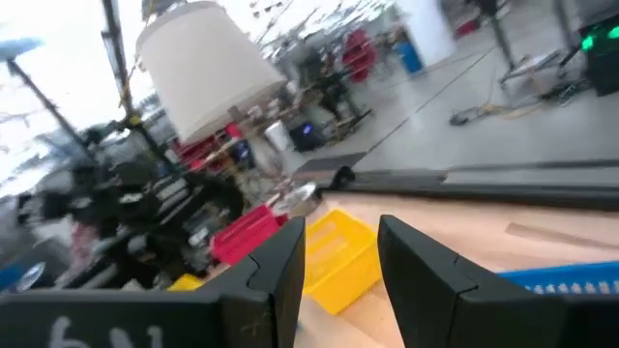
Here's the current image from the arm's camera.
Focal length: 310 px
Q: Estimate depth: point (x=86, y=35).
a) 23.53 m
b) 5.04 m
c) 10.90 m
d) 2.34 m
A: d)
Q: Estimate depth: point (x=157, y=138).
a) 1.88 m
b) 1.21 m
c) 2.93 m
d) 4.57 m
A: b)
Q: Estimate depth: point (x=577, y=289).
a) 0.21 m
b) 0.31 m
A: a)
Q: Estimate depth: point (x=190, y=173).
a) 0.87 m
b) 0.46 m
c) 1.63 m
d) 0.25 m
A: a)
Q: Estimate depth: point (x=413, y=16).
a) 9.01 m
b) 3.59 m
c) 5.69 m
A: b)
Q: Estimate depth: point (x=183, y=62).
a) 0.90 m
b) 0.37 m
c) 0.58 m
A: c)
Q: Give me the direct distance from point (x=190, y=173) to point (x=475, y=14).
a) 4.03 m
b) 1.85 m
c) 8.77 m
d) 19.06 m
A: a)
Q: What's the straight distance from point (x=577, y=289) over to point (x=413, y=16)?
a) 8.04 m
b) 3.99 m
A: b)
